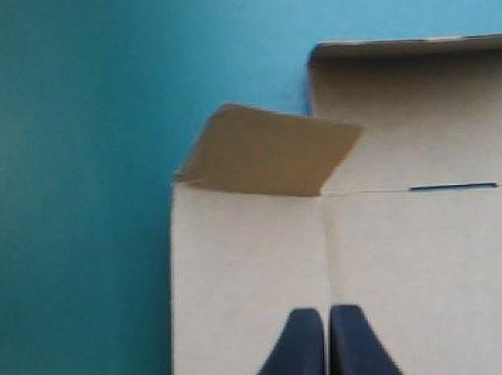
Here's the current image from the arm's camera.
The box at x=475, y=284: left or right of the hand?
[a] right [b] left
[a]
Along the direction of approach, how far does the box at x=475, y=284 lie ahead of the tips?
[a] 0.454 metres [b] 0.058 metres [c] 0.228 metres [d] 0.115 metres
[c]
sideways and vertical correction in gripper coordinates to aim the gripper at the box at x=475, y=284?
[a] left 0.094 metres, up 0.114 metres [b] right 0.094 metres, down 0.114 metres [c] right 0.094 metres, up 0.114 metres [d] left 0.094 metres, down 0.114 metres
[b]
